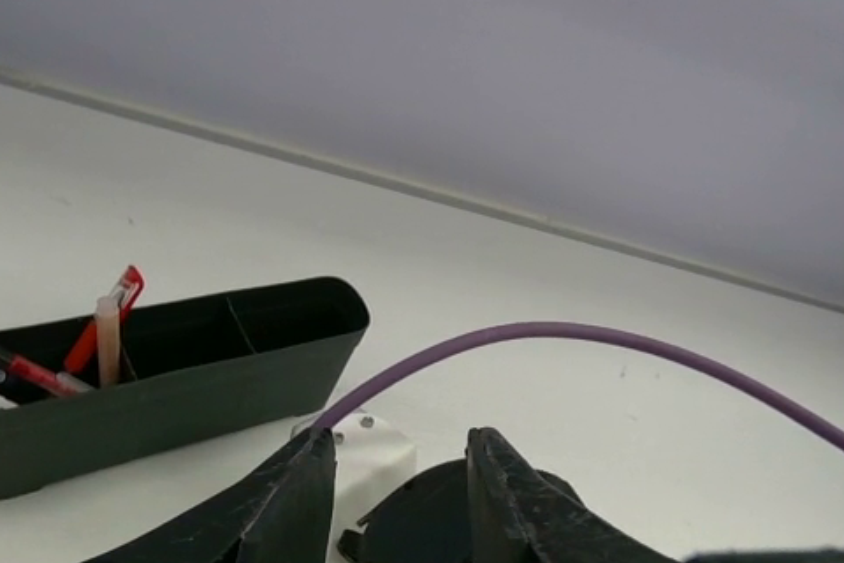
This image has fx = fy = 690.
lateral correction for the red pen at pixel (129, 284) (millimetres; use signs: + is left)	155
the red pen at pixel (129, 284) approach depth from the gripper tips (millimetres)	188
